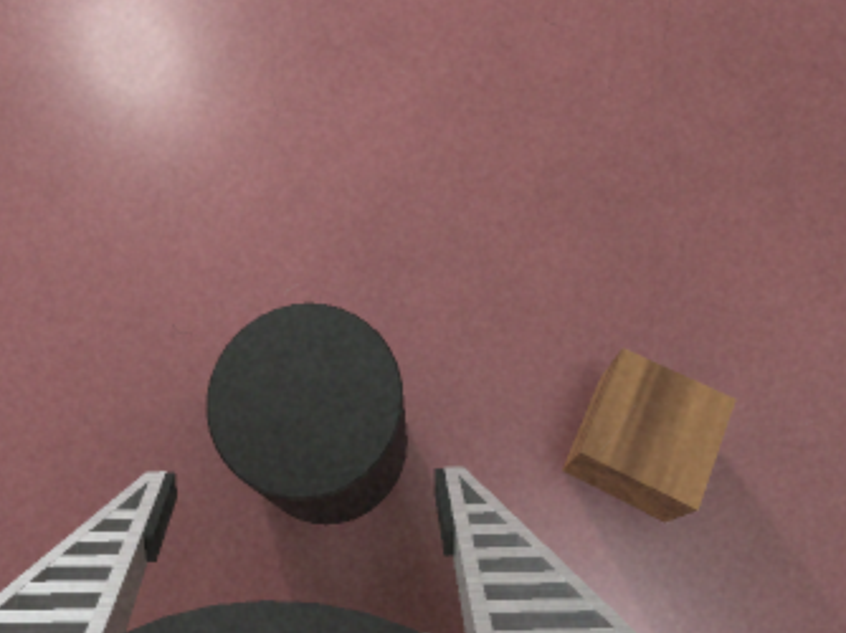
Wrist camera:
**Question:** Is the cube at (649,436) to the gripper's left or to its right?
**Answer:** Right

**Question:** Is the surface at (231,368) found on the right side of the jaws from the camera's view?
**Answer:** No

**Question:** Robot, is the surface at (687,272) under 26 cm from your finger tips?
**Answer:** Yes

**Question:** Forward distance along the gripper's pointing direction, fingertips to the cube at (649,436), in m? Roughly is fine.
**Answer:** Roughly 0.02 m

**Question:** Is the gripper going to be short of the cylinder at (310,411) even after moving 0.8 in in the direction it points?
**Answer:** No

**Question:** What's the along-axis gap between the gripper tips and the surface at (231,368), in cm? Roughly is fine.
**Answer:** Roughly 2 cm

